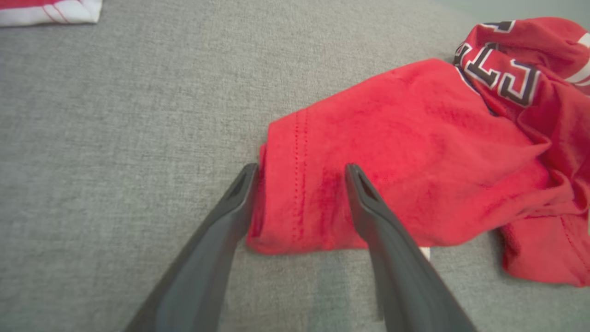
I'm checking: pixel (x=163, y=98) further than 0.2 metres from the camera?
Nope
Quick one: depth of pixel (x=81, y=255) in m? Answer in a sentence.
As far as I can tell, pixel (x=81, y=255) is 0.076 metres from the camera.
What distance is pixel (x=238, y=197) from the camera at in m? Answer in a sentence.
The distance between the camera and pixel (x=238, y=197) comes out to 0.083 metres.
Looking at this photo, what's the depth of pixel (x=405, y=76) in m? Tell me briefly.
Pixel (x=405, y=76) has a depth from the camera of 0.150 metres.
